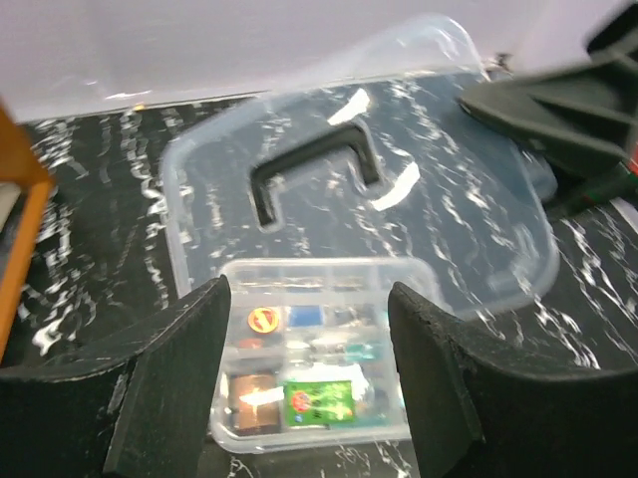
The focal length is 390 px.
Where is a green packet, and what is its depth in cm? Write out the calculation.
Position in the image: (311, 402)
Opposite edges: (284, 404), (354, 402)
Apparent span = sqrt((354 - 284)^2 + (404 - 402)^2) = 70 px
Real span ≈ 5.6 cm
Depth = focal length * real span / apparent span = 390 * 5.6 / 70 = 31.2 cm
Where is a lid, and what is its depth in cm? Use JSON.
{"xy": [364, 164], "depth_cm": 21.0}
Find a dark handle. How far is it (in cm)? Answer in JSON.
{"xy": [351, 136], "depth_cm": 21.2}
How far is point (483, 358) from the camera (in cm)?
7.5
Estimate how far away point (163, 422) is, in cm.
8.8
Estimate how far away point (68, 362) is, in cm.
7.2
